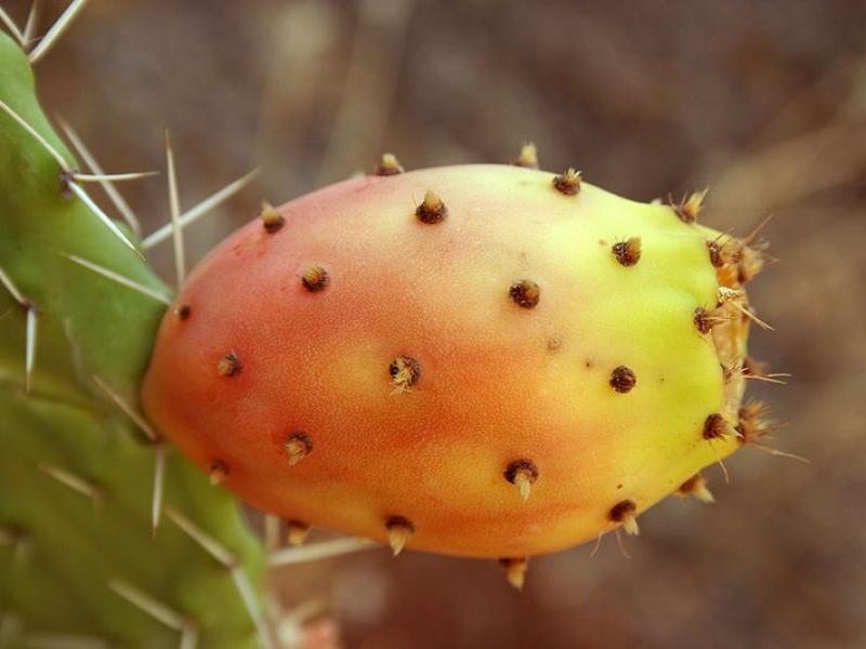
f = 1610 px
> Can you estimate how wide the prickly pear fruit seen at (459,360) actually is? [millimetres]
about 44 millimetres
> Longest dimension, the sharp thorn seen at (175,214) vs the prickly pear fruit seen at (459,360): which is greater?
the prickly pear fruit
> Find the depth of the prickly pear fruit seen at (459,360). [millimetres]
about 177 millimetres
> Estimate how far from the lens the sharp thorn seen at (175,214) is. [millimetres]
about 223 millimetres
